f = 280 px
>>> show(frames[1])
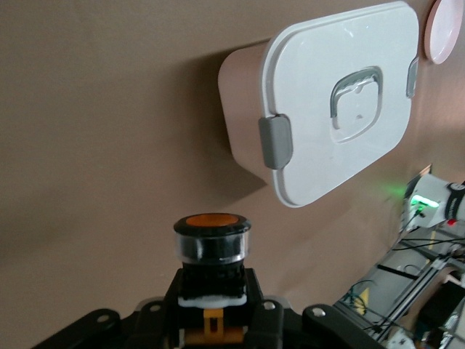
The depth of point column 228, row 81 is fifteen inches.
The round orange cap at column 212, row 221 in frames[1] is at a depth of five inches.
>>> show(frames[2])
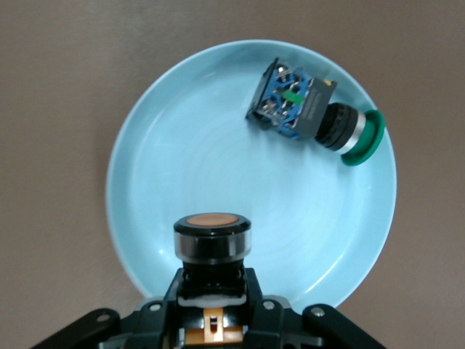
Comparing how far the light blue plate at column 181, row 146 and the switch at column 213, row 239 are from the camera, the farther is the light blue plate.
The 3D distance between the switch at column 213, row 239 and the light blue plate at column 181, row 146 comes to three inches.
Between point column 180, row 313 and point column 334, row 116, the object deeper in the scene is point column 334, row 116.
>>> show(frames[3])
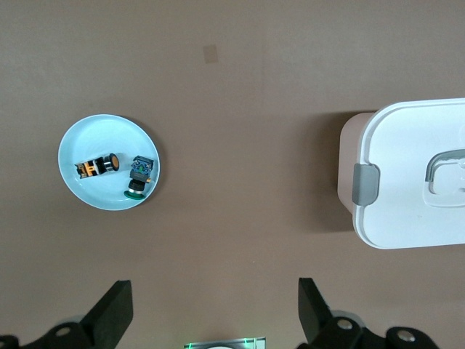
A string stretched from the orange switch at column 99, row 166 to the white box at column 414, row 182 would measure twenty-one inches.
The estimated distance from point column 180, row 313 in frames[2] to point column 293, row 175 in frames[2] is five inches.
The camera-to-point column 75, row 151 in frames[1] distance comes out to fourteen inches.
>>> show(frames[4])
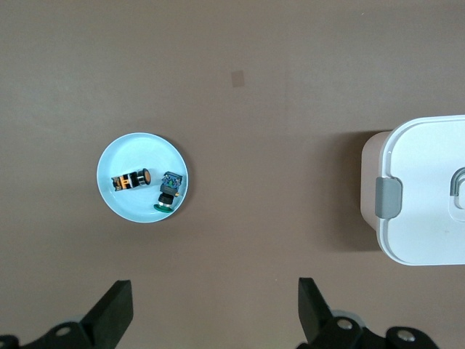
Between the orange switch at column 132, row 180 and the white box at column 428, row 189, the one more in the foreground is the white box.
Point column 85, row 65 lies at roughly twenty-two inches from the camera.
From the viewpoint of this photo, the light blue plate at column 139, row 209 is twenty-three inches away.
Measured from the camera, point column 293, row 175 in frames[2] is eight inches away.
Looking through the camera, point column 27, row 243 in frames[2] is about six inches away.
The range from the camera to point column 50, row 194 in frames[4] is twenty-three inches.
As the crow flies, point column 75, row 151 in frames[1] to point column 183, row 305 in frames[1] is twelve inches.
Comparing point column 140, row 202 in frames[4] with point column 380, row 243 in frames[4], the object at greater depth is point column 140, row 202 in frames[4].
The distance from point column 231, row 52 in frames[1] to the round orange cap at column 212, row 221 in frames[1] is fourteen inches.
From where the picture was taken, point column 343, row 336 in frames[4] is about four inches away.
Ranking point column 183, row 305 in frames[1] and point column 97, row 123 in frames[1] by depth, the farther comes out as point column 97, row 123 in frames[1].
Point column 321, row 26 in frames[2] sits seven inches from the camera.
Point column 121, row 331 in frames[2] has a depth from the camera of four inches.
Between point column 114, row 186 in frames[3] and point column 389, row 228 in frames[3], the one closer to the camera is point column 389, row 228 in frames[3].
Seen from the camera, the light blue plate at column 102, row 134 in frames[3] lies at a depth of twenty-one inches.
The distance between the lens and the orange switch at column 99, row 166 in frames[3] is twenty inches.
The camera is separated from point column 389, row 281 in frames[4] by twenty-four inches.
